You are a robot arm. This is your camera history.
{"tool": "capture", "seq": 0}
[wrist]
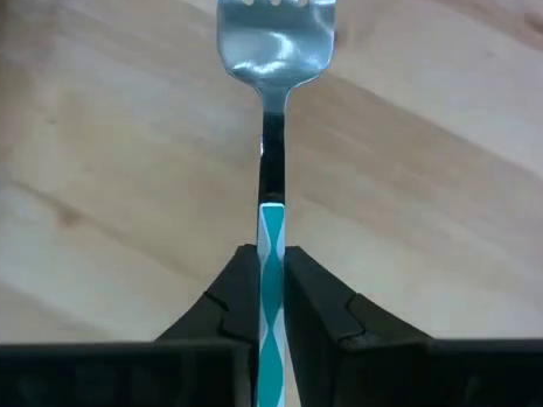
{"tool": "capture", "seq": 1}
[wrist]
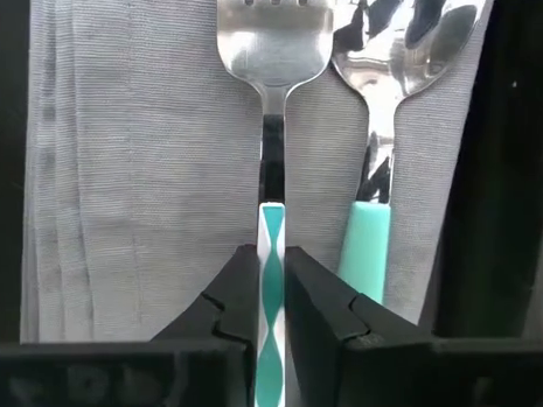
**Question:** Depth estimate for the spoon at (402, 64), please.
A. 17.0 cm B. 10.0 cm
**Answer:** B.

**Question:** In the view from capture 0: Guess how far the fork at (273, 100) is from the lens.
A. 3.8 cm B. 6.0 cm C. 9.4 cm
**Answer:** C.

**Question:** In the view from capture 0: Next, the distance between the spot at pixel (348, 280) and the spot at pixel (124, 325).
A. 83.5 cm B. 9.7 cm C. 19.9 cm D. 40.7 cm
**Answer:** B.

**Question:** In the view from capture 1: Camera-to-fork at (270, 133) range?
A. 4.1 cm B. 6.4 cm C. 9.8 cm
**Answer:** C.

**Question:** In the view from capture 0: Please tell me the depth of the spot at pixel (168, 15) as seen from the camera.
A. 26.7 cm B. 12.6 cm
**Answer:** B.

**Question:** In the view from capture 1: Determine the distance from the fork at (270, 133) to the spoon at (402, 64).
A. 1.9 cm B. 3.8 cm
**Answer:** B.

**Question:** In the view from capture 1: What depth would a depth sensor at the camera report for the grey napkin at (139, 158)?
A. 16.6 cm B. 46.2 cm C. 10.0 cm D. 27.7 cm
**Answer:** C.

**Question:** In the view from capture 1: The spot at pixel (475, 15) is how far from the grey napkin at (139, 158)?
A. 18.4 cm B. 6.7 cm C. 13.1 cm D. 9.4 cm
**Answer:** D.

